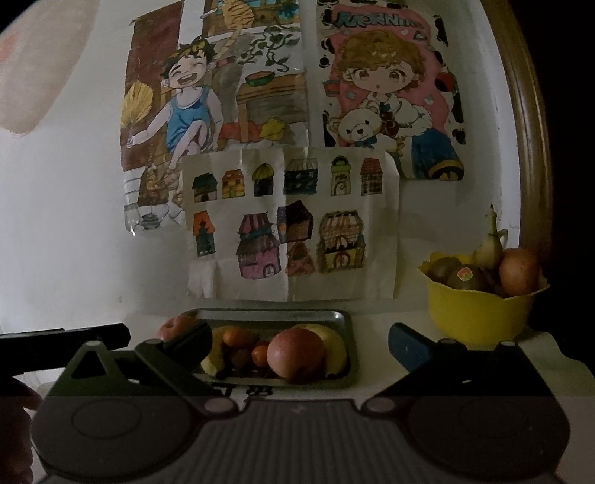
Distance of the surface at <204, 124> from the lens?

Its depth is about 0.429 m.

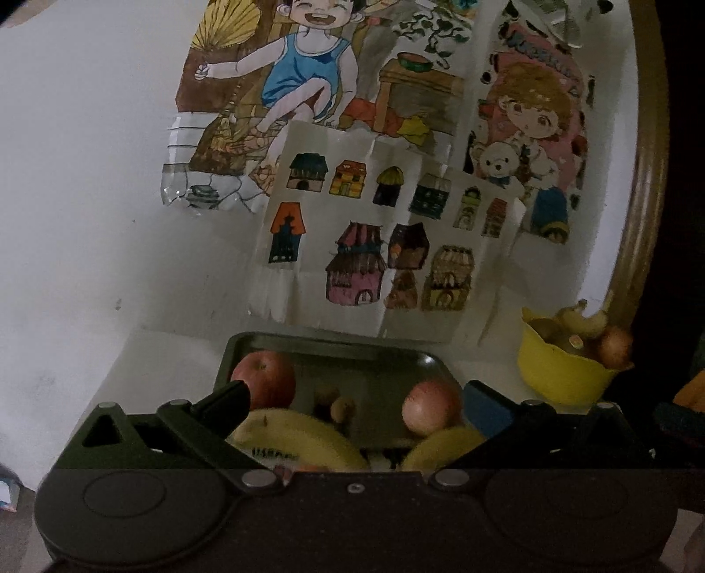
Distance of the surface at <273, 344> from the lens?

Its depth is about 0.445 m.

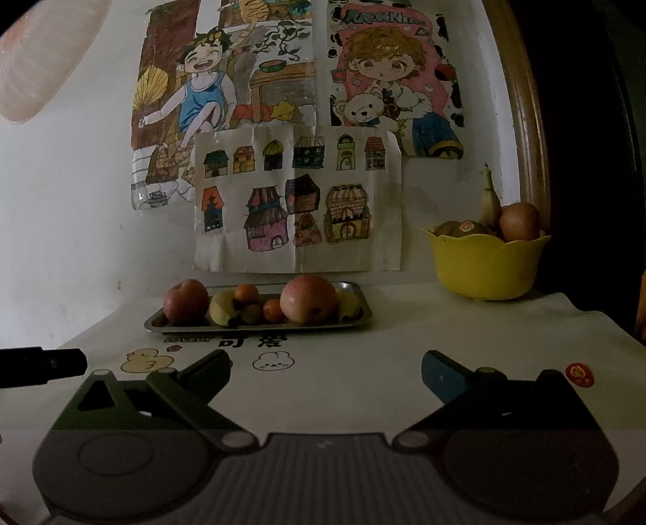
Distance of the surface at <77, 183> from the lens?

Its depth is about 0.473 m.

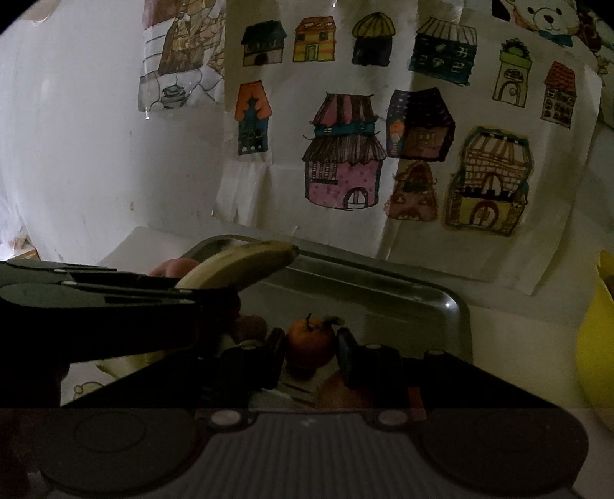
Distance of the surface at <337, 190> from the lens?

Its depth is about 0.268 m.

